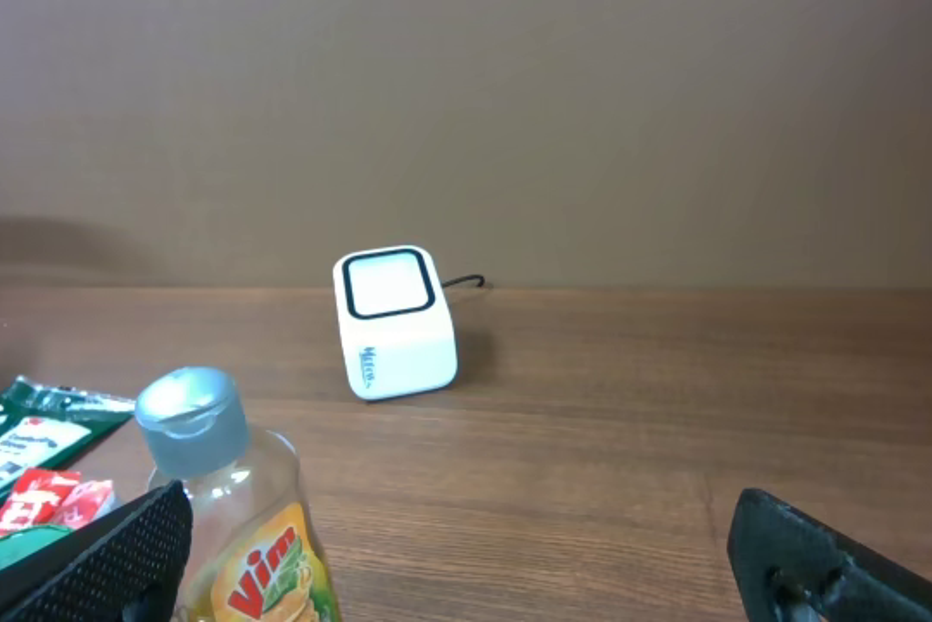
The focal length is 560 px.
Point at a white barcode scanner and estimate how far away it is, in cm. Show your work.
Position in the image: (390, 303)
Edge pixels: (341, 330), (450, 312)
Size in pixels = √((450 − 341)² + (330 − 312)²) = 110 px
True size ≈ 8.8 cm
Depth = focal length × true size ÷ size in pixels = 560 × 8.8 ÷ 110 = 44.8 cm
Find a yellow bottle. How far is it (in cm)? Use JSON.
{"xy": [256, 577], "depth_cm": 19.7}
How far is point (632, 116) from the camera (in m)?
0.54
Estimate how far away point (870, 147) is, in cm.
51.6
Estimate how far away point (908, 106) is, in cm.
49.6
